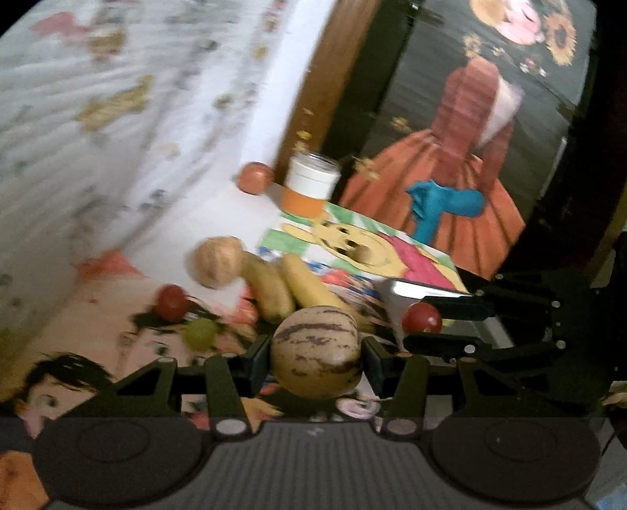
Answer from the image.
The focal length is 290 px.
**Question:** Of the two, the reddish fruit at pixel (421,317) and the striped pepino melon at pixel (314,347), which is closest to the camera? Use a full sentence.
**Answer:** In the comparison between the reddish fruit at pixel (421,317) and the striped pepino melon at pixel (314,347), the closer to the camera is the striped pepino melon.

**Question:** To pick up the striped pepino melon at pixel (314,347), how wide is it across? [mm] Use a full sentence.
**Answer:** The striped pepino melon at pixel (314,347) has a width of 42 mm.

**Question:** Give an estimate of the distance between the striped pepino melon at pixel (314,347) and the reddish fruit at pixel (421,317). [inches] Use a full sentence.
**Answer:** The distance from the striped pepino melon at pixel (314,347) to the reddish fruit at pixel (421,317) is 4.0 in.

